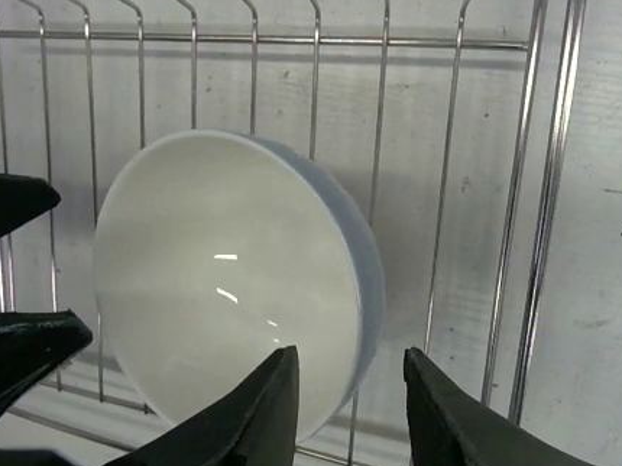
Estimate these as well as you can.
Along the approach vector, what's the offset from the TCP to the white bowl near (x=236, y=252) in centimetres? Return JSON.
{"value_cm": 8.4}
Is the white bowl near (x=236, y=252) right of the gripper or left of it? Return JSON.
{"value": "left"}
